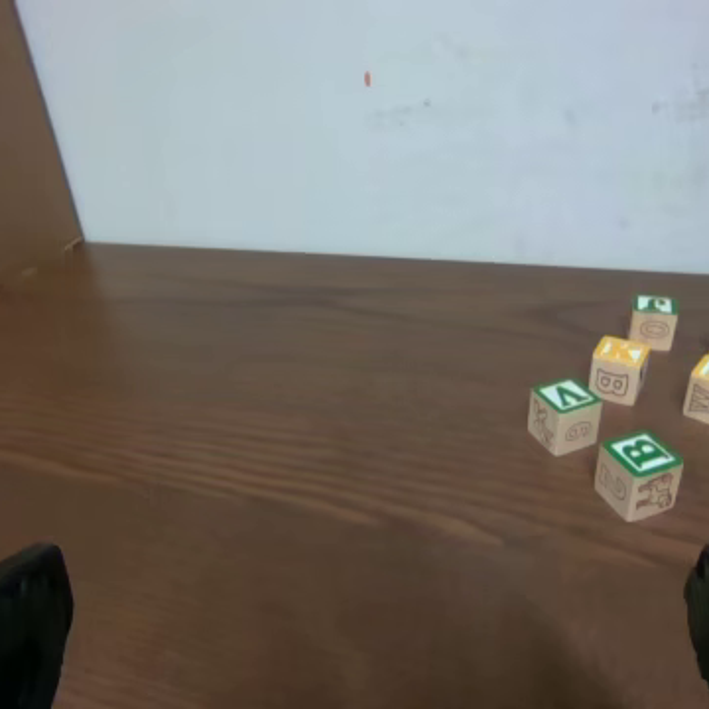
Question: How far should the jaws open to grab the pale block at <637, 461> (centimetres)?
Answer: 4.5

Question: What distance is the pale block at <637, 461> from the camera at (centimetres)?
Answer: 31.8

